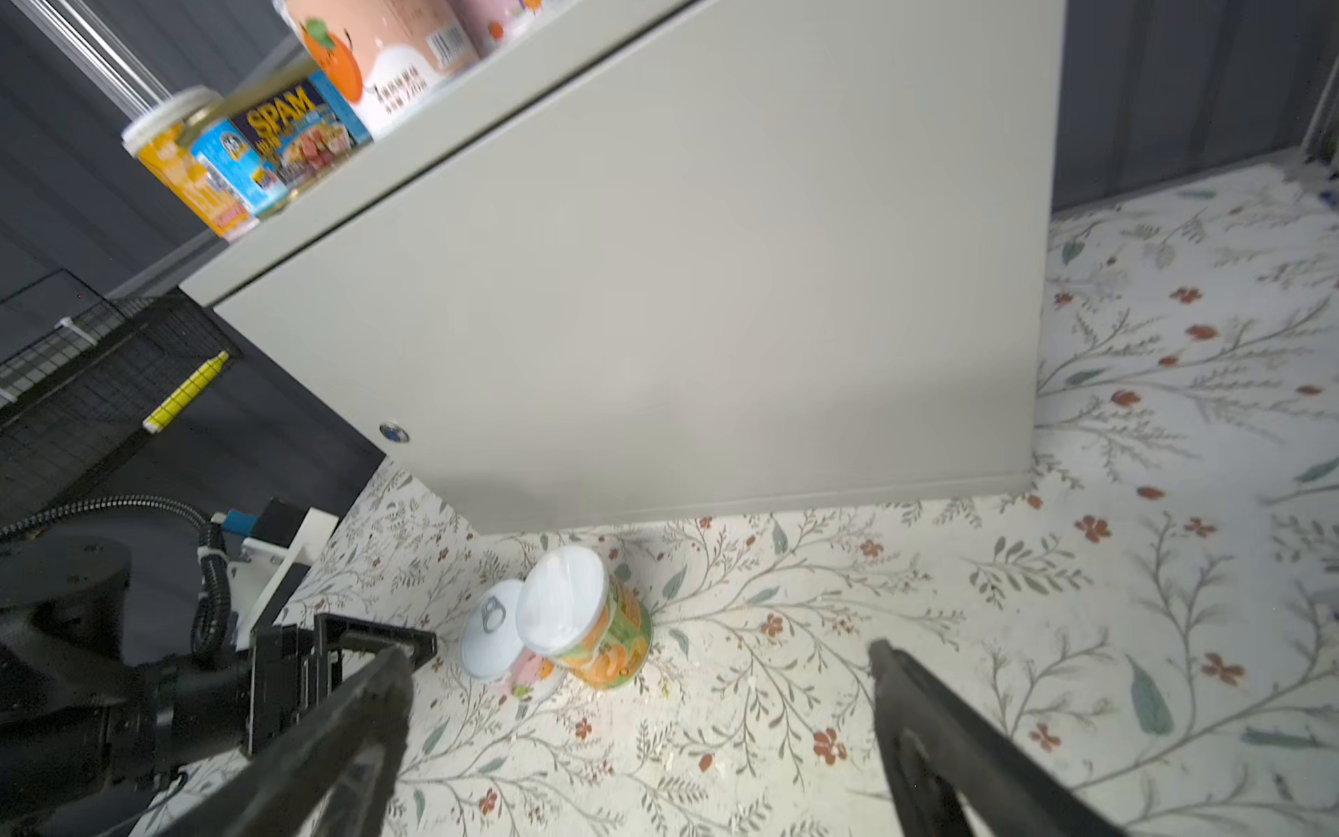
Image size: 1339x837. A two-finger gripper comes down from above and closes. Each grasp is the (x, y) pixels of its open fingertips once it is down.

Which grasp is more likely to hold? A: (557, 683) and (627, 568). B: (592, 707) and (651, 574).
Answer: A

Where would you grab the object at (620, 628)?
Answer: [[540, 671], [614, 560]]

